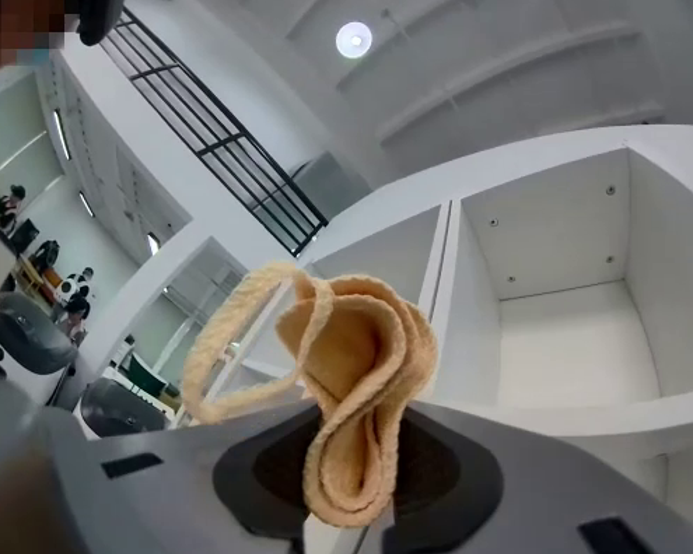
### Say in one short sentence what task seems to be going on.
A gripper seems to be picking up or moving a folded cloth near some white shelves.

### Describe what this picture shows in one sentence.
A gripper holds a bunched, yellowish-orange cloth with a loop in front of empty white shelving, with a black railing above and people and office chairs in the room at the left.

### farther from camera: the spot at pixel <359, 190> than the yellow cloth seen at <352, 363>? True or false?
true

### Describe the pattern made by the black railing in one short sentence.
The railing has rows of parallel black bars joined by crosspieces, like a grid.

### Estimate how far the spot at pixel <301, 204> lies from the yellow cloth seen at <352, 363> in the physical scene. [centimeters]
287.6 cm

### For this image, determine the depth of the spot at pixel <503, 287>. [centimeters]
35.0 cm

